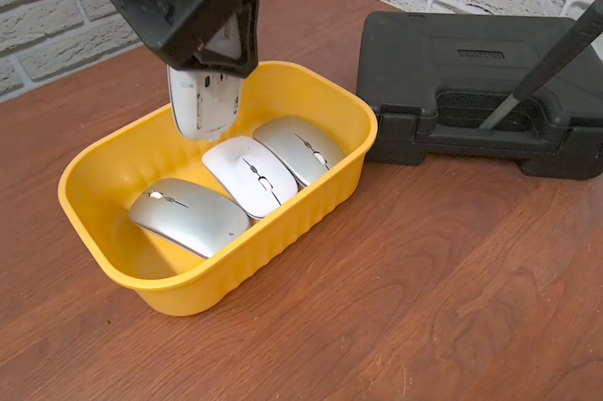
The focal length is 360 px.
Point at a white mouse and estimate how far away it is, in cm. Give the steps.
Location: (255, 177)
Edge pixels: (228, 192), (272, 153)
Apparent span = √((272 - 228)² + (192 - 153)²) = 59 px
Actual span ≈ 5.3 cm
Distance from the camera = focal length × actual span / apparent span = 360 × 5.3 / 59 = 32.3 cm
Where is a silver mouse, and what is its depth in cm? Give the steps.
Location: (183, 211)
Edge pixels: (176, 243), (204, 187)
Apparent span = √((204 - 176)² + (243 - 187)²) = 63 px
Actual span ≈ 5.4 cm
Distance from the camera = focal length × actual span / apparent span = 360 × 5.4 / 63 = 30.9 cm
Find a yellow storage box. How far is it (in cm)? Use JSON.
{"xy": [143, 155], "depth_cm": 33.5}
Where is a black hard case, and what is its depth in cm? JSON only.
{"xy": [439, 65], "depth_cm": 36.2}
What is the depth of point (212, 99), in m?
0.223
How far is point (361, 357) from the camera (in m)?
0.258
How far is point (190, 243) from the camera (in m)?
0.297
